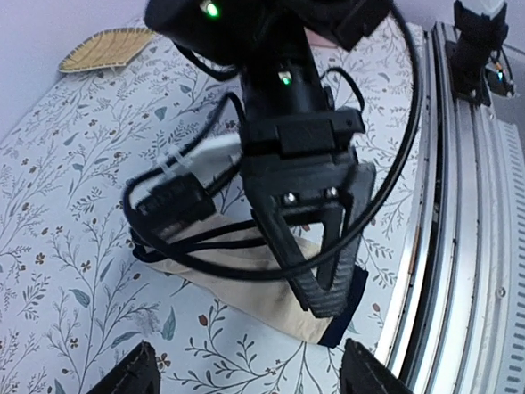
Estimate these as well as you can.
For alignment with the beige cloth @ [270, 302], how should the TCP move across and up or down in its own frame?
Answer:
Right 1.8 centimetres, down 10.1 centimetres
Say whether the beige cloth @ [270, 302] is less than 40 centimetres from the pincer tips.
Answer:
Yes
